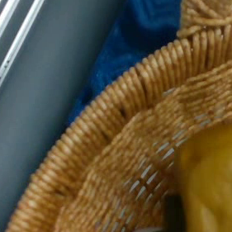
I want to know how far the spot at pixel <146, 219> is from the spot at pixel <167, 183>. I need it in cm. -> Somewhere around 2.0 cm.
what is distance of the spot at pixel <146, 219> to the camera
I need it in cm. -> 24.0 cm, roughly.
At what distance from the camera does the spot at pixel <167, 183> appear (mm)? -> 239 mm, roughly.
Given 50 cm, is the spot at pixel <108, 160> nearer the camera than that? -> yes
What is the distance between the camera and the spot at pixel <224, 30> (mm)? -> Estimated at 201 mm.
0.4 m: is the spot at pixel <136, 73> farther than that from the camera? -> no
